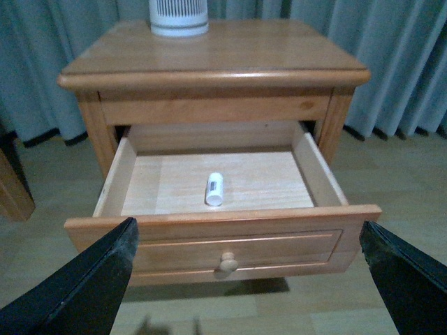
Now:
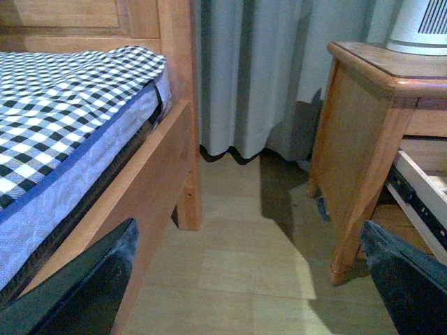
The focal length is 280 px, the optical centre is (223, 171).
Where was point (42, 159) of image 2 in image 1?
out of view
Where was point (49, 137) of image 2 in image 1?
out of view
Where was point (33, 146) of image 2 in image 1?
out of view
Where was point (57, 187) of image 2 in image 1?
out of view
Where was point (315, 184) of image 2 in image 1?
hidden
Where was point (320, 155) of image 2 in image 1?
hidden
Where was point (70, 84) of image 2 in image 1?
out of view
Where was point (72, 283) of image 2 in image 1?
on the gripper
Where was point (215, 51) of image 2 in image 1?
hidden
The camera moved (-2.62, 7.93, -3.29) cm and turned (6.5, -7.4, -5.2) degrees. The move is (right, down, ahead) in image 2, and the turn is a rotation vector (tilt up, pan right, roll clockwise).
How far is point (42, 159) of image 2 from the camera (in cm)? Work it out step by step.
Match in image 1: out of view, so can't triangulate
Depth by eye ~ 22.6 cm
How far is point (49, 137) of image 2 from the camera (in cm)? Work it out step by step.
Match in image 1: out of view, so can't triangulate
Depth by eye ~ 24.3 cm
